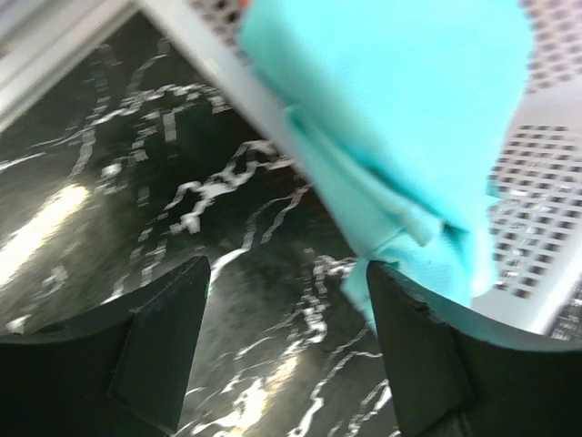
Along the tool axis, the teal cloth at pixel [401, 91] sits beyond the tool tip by 1.7 inches.
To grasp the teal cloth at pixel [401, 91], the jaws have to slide right.
